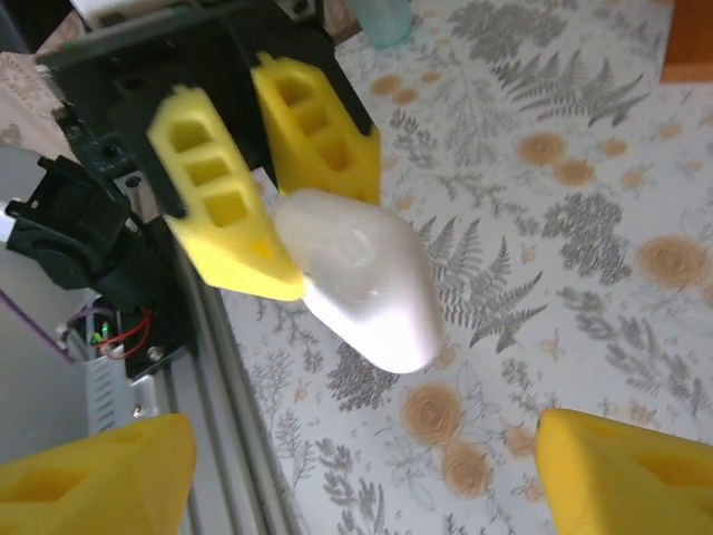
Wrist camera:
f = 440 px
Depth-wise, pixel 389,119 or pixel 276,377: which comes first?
Pixel 276,377
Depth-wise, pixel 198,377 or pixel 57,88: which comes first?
Pixel 57,88
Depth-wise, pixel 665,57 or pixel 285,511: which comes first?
Pixel 285,511
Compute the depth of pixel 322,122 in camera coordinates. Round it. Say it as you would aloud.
Five inches
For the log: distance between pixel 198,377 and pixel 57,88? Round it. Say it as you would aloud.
Twelve inches
